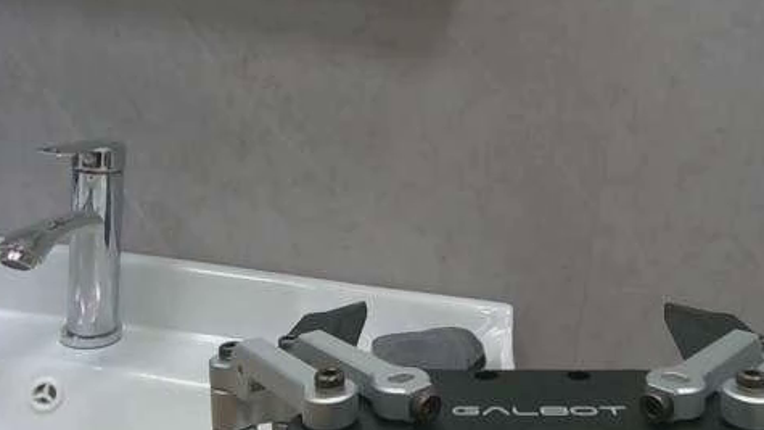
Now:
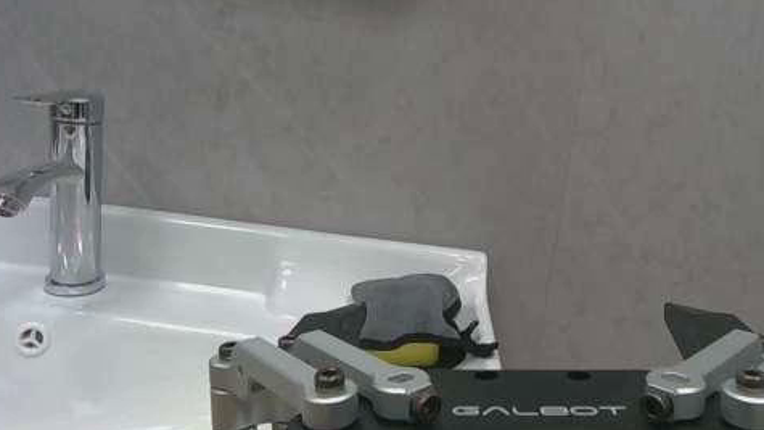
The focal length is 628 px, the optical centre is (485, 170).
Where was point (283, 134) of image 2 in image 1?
[305, 182]
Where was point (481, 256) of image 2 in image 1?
[507, 309]
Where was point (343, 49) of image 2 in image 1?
[366, 95]
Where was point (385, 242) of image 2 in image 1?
[407, 293]
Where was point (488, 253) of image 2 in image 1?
[514, 305]
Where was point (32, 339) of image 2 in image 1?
[45, 394]
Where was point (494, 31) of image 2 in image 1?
[520, 76]
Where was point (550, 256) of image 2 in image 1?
[579, 308]
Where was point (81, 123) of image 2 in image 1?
[102, 172]
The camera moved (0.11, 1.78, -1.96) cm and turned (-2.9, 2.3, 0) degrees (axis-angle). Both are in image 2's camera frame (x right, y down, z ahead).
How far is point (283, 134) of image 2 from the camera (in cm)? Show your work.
In image 1: (305, 182)
Lens distortion: small
Without the rotation = (305, 182) rotated by (2.9, -2.3, 0) degrees = (277, 150)
Parallax in y = 150 - 134 = 16 px
Pixels from centre = 150 - 170 = -20 px
Depth = (focal length × move down - pixels from centre × move ahead) / parallax = (628 × 1.78 - (-20) × (-1.96)) / 16 = (1117.84 - 39.2) / 16 = 1078.64 / 16 = 67.4 cm
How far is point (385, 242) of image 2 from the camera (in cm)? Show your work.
In image 1: (407, 293)
Lens distortion: small
Without the rotation = (407, 293) rotated by (2.9, -2.3, 0) degrees = (382, 261)
Parallax in y = 261 - 242 = 19 px
Pixels from centre = 261 - 170 = 91 px
Depth = (focal length × move down - pixels from centre × move ahead) / parallax = (628 × 1.78 - 91 × (-1.96)) / 19 = (1117.84 - (-178.36)) / 19 = 1296.2 / 19 = 68.2 cm
